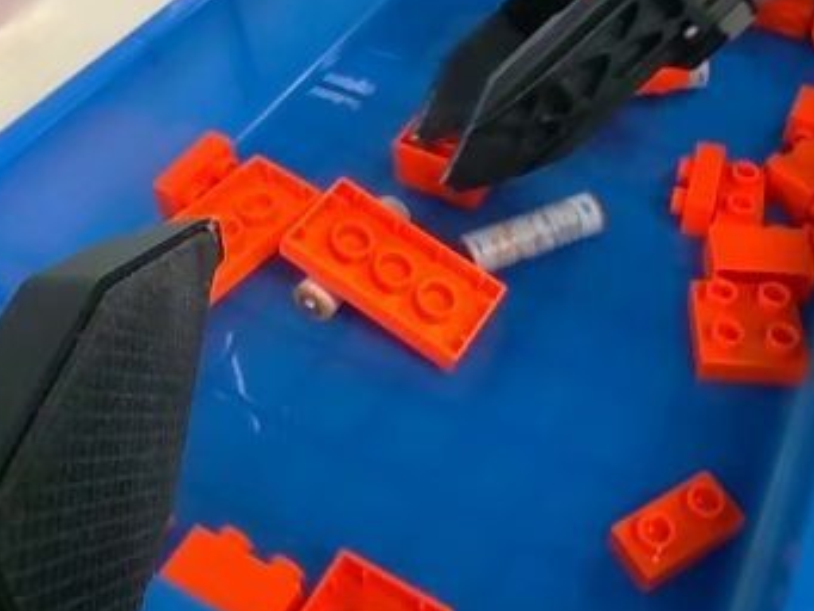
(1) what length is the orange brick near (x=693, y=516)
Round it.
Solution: 1 inch end to end.
